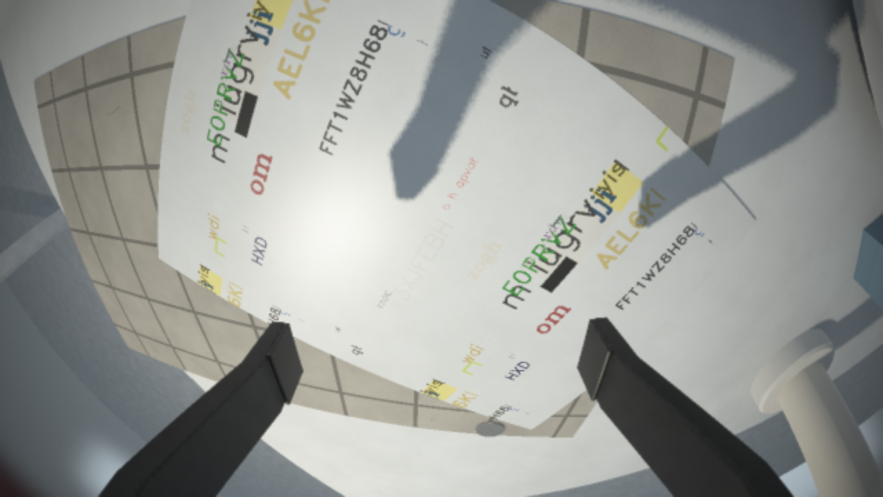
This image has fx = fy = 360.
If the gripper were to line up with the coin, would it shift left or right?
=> right
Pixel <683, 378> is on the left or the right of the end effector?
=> right
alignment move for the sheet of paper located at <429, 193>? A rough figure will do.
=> left: 0 cm, up: 4 cm
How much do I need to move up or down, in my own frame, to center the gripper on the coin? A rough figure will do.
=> down: 14 cm
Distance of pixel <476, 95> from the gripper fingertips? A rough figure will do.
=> about 9 cm
